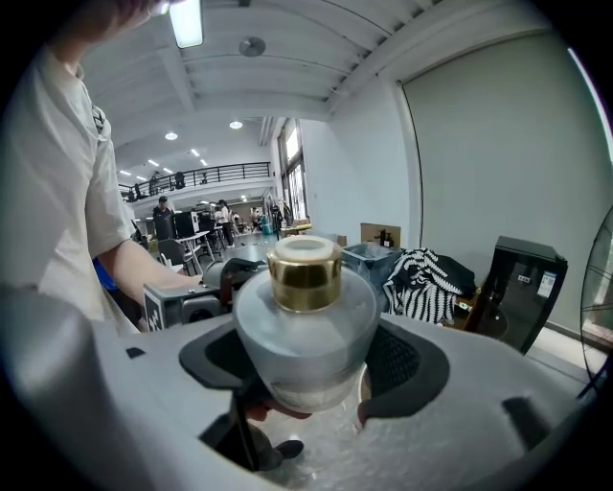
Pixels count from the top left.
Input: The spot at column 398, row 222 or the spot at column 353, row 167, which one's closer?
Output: The spot at column 398, row 222.
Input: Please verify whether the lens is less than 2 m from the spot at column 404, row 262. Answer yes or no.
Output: Yes.
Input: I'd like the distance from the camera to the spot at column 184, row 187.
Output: About 5.50 m.
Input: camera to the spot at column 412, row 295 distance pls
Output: About 0.93 m.
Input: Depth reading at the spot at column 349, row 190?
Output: About 1.99 m.
